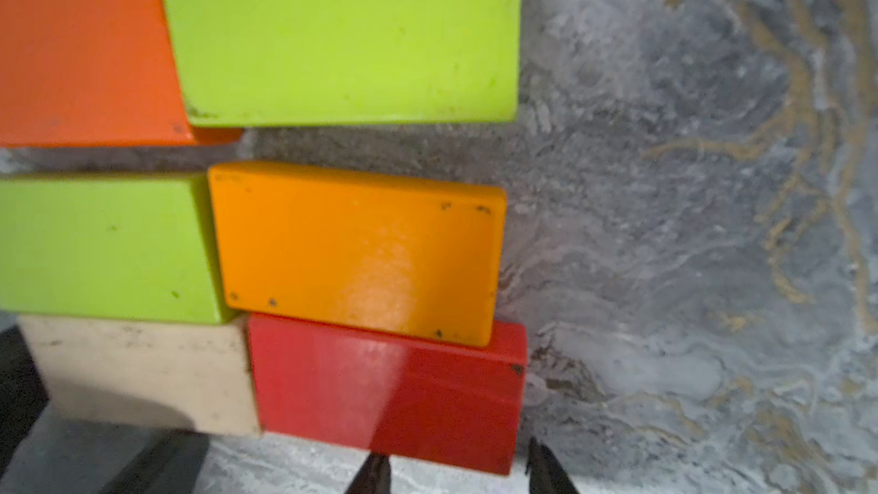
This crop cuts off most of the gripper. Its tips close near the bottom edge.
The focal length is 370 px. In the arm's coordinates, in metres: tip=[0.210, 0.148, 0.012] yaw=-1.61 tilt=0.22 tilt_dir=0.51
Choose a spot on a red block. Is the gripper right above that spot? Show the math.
Red block: pixel (391, 386)
Where the gripper would land: (468, 449)
Error right in the image ≈ -0.014 m
Error up in the image ≈ 0.028 m
Image right, in the arm's axes = (cos(yaw), sin(yaw)) = (cos(-1.61), sin(-1.61)) = (-0.039, -0.999)
Image up, in the arm's axes = (-sin(yaw), cos(yaw)) = (0.999, -0.039)
Move = error right · image right + error up · image up = -0.014 · (-0.039, -0.999) + 0.028 · (0.999, -0.039) = (0.029, 0.013) m
Goal = tip + move = (0.210, 0.148) + (0.029, 0.013) = (0.239, 0.161) m
Length of the move = √(0.029² + 0.013²) = 0.032 m
Lined up (within 0.02 m)? 0.032 ≥ 0.02, so no
